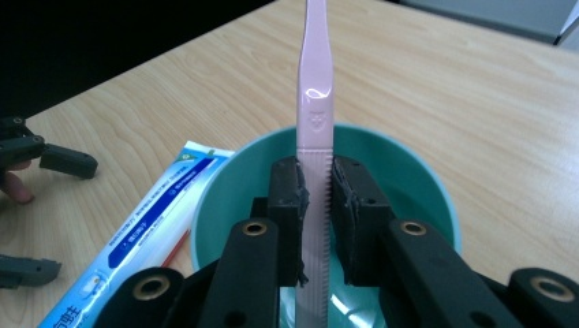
Which is at a greater distance from the camera, the point at <189, 222> or the toothbrush handle at <314, 129>?
the point at <189, 222>
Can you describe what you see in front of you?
My black gripper is holding a long pink handle upright over a round teal container on a light wooden table. A blue and white tube lies to the left of the container. Further left, parts of another black gripper-like device and a bit of a person's finger are visible.
how far is the toothbrush handle at <314, 129> from the point at <546, 242> in real life
Measure in meters.
approx. 0.183 m
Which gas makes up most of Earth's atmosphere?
Nitrogen
How do the point at <32, 151> and the point at <137, 219> compare, which is closer to the camera?
the point at <137, 219>
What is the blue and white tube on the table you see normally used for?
Most likely cleaning teeth, as toothpaste
Give me the depth of the point at <317, 215>. Measure in meters.
approx. 0.094 m
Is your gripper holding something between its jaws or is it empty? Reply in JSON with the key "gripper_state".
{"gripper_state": "holding something"}
